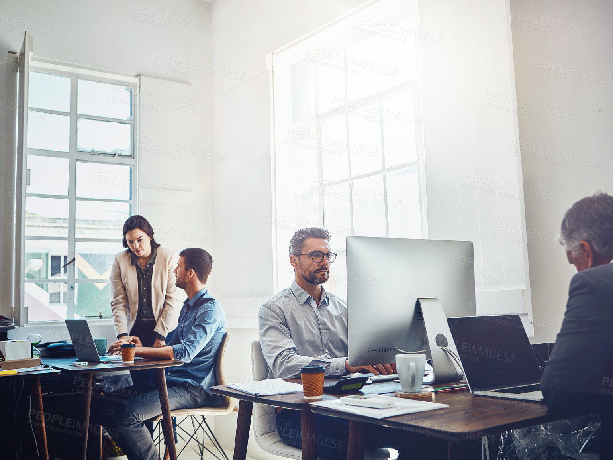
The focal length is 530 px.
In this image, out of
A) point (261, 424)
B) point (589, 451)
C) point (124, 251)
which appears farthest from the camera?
point (124, 251)

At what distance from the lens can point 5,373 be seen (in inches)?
103

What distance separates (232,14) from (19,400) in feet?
12.1

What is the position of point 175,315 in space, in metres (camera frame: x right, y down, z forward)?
(-1.04, 0.68, 4.18)

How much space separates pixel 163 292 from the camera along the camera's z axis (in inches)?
162

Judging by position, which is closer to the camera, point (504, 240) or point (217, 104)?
point (504, 240)

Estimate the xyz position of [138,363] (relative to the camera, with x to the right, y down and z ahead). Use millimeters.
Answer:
(-916, 727, 2866)

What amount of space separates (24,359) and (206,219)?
2487 mm

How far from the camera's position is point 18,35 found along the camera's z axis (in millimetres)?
4406

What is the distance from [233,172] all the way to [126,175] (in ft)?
3.29

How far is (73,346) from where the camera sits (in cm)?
372

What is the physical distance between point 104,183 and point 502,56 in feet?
11.7

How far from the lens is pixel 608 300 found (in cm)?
131

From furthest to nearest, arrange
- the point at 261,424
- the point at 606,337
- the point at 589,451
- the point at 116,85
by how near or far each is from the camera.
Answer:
the point at 116,85 > the point at 261,424 > the point at 589,451 > the point at 606,337

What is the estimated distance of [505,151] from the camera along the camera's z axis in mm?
2546

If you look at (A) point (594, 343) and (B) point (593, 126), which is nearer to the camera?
(A) point (594, 343)

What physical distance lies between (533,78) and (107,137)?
12.2 ft

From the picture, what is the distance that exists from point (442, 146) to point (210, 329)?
5.62 feet

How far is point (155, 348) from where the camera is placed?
305cm

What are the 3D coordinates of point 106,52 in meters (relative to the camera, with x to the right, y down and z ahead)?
(-1.83, -1.62, 4.81)

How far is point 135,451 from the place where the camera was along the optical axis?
114 inches

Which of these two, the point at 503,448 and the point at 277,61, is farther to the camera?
the point at 277,61

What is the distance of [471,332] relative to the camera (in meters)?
1.66
